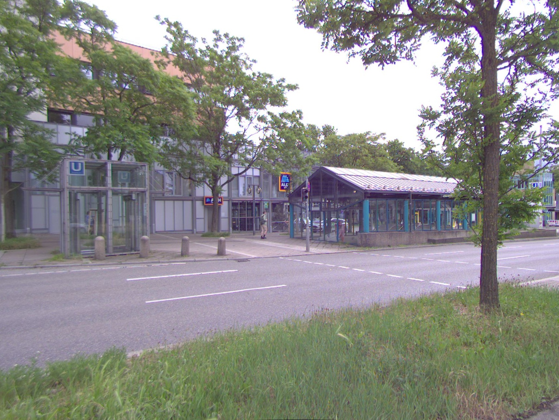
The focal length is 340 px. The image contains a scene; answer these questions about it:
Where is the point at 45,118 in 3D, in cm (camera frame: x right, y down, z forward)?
(-1737, -656, 2677)

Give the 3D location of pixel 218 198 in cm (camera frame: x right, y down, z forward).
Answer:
(-539, -92, 3096)

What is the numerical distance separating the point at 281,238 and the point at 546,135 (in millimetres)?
17798

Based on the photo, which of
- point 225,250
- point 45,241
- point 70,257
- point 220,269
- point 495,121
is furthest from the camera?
point 45,241

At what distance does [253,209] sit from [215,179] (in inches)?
157

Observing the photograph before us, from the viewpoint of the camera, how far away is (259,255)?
46.2 ft

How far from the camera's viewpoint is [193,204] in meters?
30.0

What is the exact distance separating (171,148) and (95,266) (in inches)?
600

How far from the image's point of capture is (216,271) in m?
9.81

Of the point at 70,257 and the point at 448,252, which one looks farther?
the point at 448,252

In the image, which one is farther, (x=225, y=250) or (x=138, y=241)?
(x=225, y=250)

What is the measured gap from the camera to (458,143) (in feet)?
17.3

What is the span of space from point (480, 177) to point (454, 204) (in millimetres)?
640

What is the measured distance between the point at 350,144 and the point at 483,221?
104ft

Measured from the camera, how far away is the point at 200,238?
21.6 metres

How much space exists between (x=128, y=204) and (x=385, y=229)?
13244 mm

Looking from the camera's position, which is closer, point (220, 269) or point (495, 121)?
point (495, 121)

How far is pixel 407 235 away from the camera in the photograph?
66.2 ft

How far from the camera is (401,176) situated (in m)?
23.9

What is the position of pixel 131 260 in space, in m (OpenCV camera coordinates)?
(-5.18, 1.71, 12.38)

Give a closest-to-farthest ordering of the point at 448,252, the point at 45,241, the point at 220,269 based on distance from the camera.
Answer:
the point at 220,269, the point at 448,252, the point at 45,241

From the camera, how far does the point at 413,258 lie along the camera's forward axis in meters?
12.2

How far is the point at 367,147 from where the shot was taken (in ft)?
109
